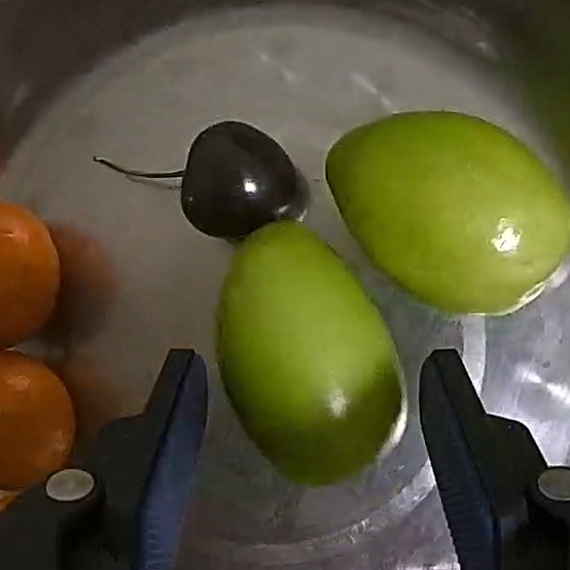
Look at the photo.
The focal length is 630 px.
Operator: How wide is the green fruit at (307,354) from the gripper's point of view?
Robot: 3.5 cm.
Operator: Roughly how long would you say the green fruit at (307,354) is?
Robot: 5.3 cm.
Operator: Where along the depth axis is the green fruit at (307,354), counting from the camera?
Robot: 11.6 cm.
